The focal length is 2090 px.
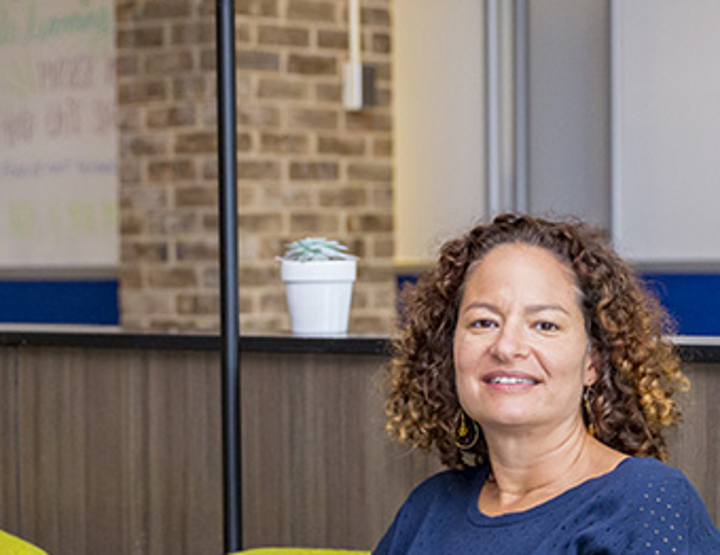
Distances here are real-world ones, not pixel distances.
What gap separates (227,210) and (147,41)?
260 cm

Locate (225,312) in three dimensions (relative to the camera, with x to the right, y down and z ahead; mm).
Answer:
(-195, 51, 3031)

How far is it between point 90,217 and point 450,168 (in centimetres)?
112

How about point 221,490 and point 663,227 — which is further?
point 663,227

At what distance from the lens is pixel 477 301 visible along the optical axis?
7.40ft

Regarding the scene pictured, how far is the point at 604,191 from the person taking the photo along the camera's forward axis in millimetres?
6822

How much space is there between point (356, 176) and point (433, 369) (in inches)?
128

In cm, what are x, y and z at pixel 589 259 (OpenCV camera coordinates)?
(25, -2, 228)

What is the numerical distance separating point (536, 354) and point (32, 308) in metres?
4.46

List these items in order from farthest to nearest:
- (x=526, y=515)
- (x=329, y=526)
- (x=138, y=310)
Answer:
(x=138, y=310)
(x=329, y=526)
(x=526, y=515)

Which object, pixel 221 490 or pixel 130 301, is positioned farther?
pixel 130 301

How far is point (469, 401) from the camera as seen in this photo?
2219mm

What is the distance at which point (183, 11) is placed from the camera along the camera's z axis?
17.9 feet

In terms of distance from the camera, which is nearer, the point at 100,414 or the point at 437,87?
the point at 100,414

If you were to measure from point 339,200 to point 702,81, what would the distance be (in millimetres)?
1349

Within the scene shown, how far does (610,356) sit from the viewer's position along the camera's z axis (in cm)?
227

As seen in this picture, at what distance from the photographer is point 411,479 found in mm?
3054

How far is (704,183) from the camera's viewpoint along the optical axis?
6.26 m

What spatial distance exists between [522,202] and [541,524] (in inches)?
191

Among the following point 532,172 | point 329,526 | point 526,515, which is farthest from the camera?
point 532,172

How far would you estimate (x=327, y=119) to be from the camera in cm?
553

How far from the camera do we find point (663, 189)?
636 centimetres

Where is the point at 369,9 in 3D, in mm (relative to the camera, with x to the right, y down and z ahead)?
(25, -714, 5640)
